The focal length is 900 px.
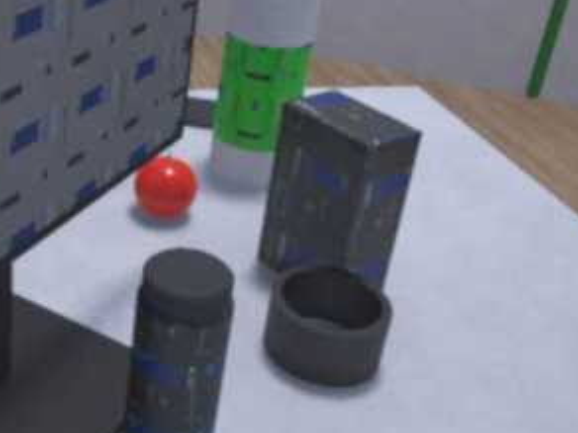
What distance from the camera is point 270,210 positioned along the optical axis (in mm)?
807

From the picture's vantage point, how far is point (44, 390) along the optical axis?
62.6 centimetres

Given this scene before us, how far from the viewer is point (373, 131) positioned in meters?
0.734

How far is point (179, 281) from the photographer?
1.747 feet

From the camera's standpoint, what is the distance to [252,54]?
88.6 cm

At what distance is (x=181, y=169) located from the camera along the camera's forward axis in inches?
33.44

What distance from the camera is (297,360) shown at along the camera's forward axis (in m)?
0.701
